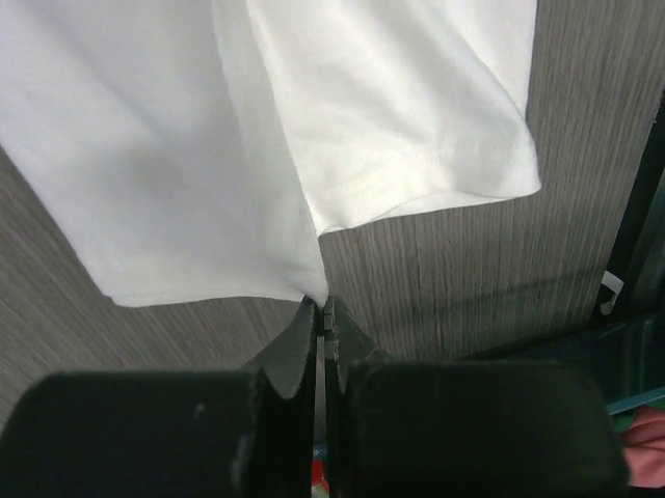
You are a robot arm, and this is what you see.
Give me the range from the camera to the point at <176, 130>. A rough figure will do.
0.16 meters
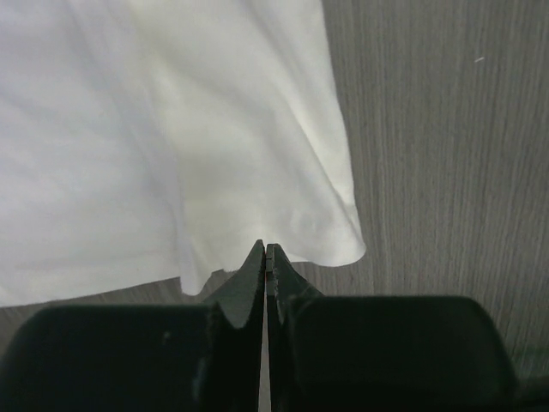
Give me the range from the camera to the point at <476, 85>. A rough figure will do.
0.17 meters
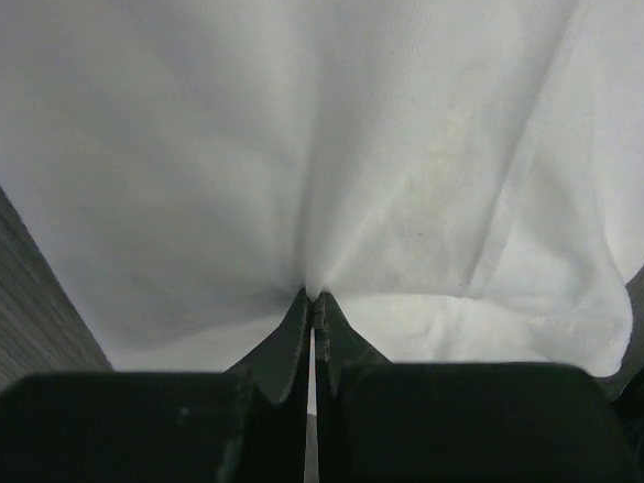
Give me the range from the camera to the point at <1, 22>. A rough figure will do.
0.08 meters
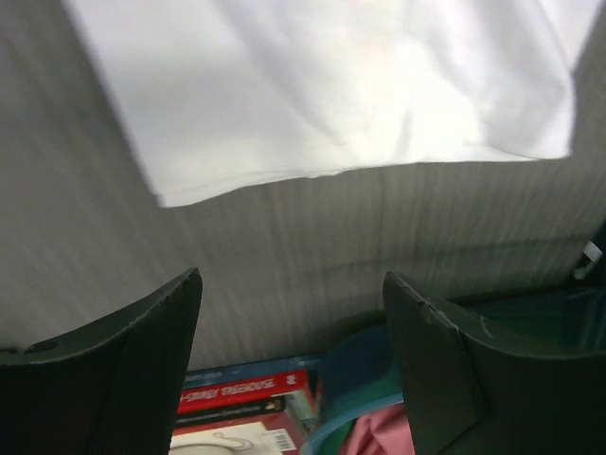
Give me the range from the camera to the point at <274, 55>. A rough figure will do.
0.15 meters
